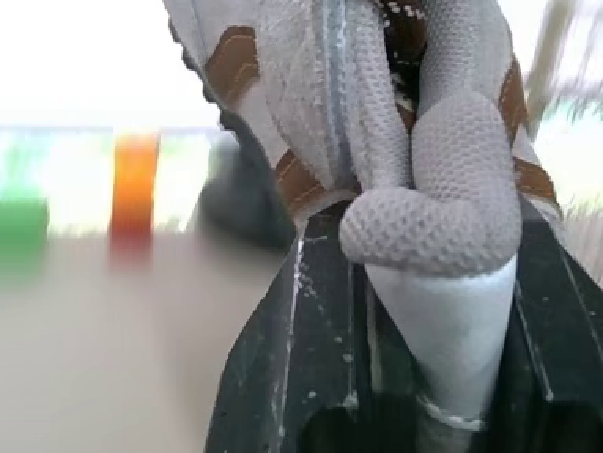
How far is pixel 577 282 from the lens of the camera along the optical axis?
66mm

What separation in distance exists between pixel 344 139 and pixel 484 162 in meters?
0.018

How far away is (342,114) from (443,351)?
0.028m

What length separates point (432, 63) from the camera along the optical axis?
0.069 m

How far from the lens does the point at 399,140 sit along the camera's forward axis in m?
0.067

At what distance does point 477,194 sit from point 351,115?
0.74 inches

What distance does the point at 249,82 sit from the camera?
0.104 metres

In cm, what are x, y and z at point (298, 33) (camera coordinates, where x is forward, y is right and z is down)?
(7.2, 0.0, -2.3)

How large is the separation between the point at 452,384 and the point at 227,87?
68mm

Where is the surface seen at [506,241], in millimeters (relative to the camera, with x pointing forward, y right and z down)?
(57, 19, 1)

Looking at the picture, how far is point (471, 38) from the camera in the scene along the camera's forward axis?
69 mm

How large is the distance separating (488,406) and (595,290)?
17 mm

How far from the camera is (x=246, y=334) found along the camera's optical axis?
66mm

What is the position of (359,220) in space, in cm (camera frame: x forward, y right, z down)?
(6.0, 0.6, -0.1)

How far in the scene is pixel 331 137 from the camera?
71mm

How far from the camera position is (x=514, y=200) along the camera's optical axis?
6.0 centimetres

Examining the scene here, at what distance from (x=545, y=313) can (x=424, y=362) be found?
1.3cm

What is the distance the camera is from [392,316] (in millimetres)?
62
